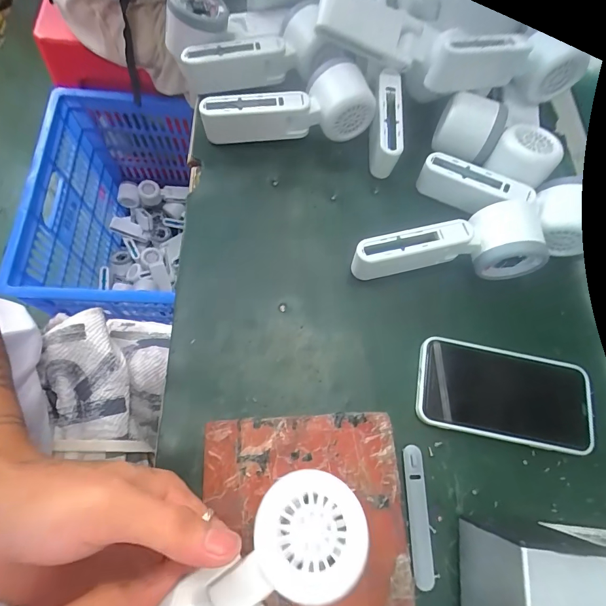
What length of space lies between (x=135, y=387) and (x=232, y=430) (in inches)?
9.19

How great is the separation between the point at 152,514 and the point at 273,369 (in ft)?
0.480

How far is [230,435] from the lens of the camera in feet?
0.806

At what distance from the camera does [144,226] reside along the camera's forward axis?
3.458 ft

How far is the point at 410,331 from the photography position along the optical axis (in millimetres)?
315

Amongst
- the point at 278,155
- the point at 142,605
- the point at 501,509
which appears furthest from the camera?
the point at 278,155

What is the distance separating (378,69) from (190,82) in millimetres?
467

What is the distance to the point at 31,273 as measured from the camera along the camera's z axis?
2.311 feet

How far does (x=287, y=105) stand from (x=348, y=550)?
34.5 cm

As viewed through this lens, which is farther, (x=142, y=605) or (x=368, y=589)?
(x=368, y=589)

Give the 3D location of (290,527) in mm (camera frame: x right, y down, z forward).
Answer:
(-6, 112, 182)

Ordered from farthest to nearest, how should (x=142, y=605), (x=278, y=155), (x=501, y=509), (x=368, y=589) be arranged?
(x=278, y=155), (x=501, y=509), (x=368, y=589), (x=142, y=605)

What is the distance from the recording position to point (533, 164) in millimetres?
338

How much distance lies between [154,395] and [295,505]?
0.301m

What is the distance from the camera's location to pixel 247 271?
324 millimetres

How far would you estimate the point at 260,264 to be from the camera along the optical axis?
12.88 inches

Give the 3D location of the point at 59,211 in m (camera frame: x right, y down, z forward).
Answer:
(-0.516, -0.193, 0.773)

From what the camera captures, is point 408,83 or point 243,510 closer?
point 243,510

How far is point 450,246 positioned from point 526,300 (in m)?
0.096

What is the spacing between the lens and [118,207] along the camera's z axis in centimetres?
105.0

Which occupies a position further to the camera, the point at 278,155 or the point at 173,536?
the point at 278,155

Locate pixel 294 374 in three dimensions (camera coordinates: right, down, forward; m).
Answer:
(-0.007, 0.059, 0.302)

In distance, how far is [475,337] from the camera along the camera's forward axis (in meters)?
0.318
